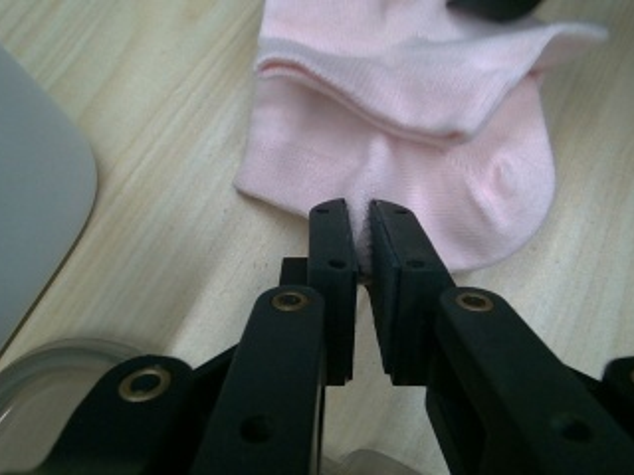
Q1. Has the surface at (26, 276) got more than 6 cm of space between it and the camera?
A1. yep

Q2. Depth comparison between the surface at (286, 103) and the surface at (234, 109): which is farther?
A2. the surface at (234, 109)

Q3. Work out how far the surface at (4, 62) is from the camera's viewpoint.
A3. 10.0 cm

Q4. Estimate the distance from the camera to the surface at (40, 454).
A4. 12.0 cm

